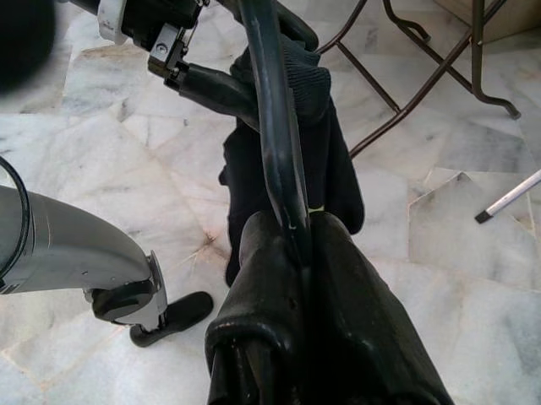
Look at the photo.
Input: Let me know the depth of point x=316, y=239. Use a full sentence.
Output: Looking through the camera, point x=316, y=239 is about 7.7 cm away.
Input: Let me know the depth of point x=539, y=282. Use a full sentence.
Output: Looking through the camera, point x=539, y=282 is about 80.1 cm away.
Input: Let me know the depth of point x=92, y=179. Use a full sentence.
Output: Looking through the camera, point x=92, y=179 is about 101.5 cm away.
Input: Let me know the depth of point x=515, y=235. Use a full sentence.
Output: Looking through the camera, point x=515, y=235 is about 86.5 cm away.
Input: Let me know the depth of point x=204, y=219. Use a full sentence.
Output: Looking through the camera, point x=204, y=219 is about 92.3 cm away.
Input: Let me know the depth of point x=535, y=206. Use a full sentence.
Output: Looking through the camera, point x=535, y=206 is about 90.4 cm away.
